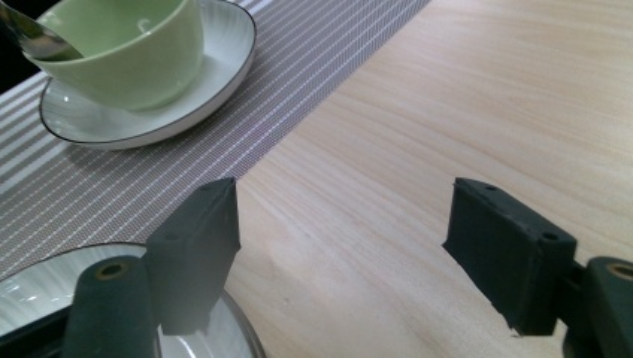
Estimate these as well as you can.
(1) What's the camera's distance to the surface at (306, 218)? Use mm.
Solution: 188 millimetres
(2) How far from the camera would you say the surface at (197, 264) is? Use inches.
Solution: 2.4 inches
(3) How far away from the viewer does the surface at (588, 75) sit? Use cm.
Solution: 21.2 centimetres
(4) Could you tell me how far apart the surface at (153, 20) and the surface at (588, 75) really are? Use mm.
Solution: 330 millimetres
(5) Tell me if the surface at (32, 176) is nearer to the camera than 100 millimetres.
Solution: No
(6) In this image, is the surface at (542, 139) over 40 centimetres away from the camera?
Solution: No
